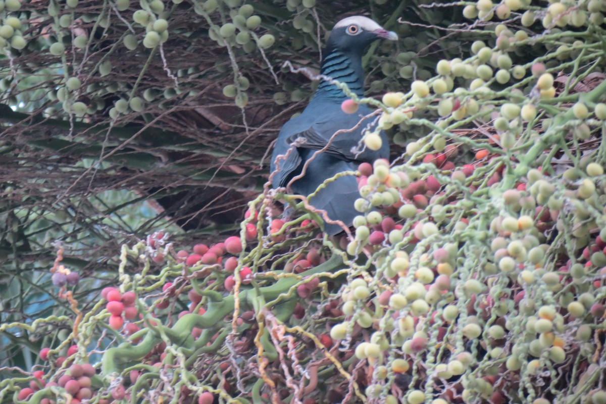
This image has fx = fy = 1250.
Question: Does the bird perched in tree near (328, 127) fit in 20cm of space side to side?
Answer: yes

Question: what is distance of the bird perched in tree near (328, 127) to the camera
Roughly is fine.
Answer: 160cm

